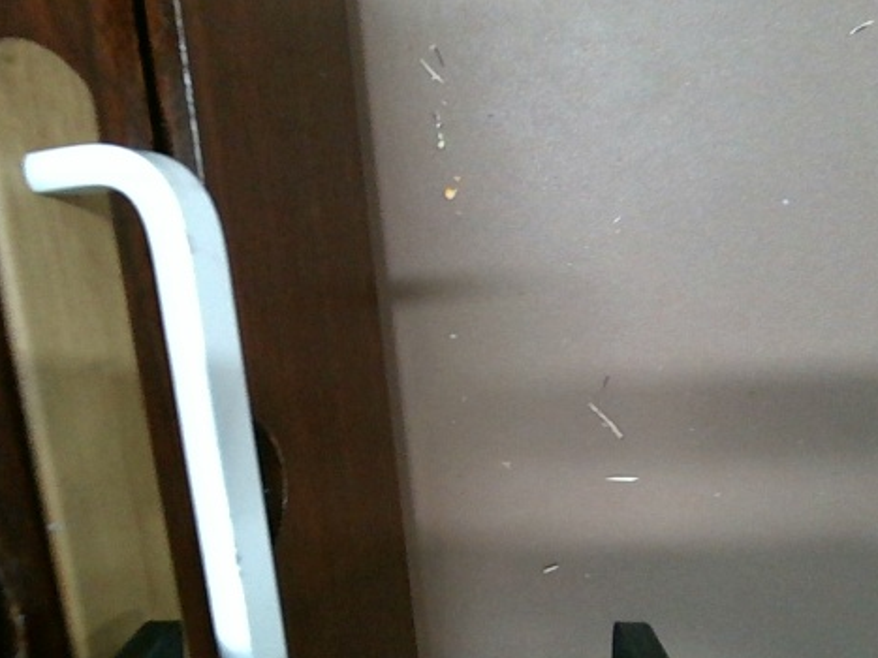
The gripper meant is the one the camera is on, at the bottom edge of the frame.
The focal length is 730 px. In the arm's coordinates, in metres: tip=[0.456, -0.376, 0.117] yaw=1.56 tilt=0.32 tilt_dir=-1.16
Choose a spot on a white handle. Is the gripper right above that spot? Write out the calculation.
White handle: pixel (173, 207)
Going straight down, the gripper lands at: (515, 457)
Error right in the image ~ -0.029 m
Error up in the image ~ 0.096 m
Image right, in the arm's axes = (cos(yaw), sin(yaw)) = (cos(1.56), sin(1.56)) = (0.011, 1.000)
Image up, in the arm's axes = (-sin(yaw), cos(yaw)) = (-1.000, 0.011)
Move = error right * image right + error up * image up = -0.029 * (0.011, 1.000) + 0.096 * (-1.000, 0.011) = (-0.096, -0.028) m
Target = tip + move = (0.456, -0.376) + (-0.096, -0.028) = (0.360, -0.404) m
Length of the move = sqrt((-0.096)**2 + (-0.028)**2) = 0.100 m
Lined up (within 0.02 m)? 0.100 >= 0.02, so no
